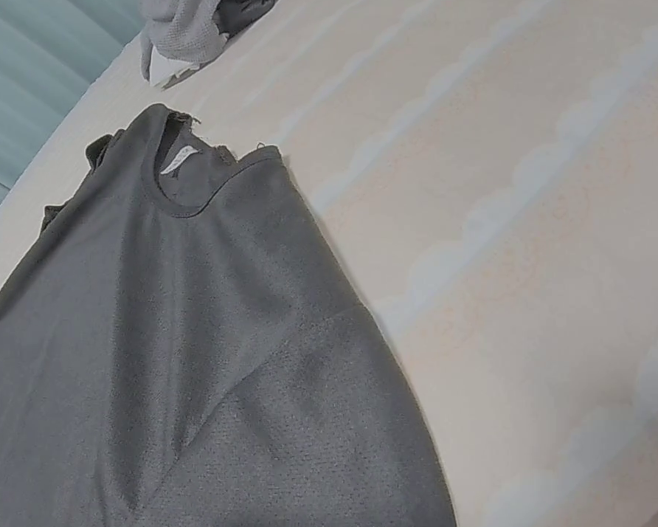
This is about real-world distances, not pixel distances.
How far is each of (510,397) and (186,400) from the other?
128 mm

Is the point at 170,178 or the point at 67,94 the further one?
the point at 67,94

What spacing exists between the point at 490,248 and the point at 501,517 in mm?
87

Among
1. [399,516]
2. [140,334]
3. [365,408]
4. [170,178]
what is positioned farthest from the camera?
[170,178]

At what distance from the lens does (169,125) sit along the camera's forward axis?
33.4 centimetres

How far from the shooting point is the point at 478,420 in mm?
113

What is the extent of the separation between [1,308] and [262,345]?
432mm

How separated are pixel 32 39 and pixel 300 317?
168.1 cm

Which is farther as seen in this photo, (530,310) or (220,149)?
(220,149)

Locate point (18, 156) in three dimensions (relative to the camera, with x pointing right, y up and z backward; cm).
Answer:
(-123.1, 53.3, -126.6)

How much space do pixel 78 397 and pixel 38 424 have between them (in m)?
0.057

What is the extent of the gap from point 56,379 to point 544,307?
29.4cm

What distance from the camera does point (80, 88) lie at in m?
1.301

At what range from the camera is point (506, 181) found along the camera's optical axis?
0.155 metres

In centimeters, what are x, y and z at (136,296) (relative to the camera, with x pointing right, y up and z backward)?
(-11.9, -1.7, -22.1)

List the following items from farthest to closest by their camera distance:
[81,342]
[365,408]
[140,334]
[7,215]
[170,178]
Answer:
1. [7,215]
2. [170,178]
3. [81,342]
4. [140,334]
5. [365,408]

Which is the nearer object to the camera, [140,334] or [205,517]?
[205,517]

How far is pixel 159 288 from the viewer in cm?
21.5

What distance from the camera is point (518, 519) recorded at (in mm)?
92

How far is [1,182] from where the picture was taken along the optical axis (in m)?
1.269

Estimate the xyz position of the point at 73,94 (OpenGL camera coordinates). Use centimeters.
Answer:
(-94.4, 74.5, -129.2)

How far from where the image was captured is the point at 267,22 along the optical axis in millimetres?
400

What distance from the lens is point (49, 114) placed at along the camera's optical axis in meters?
1.271
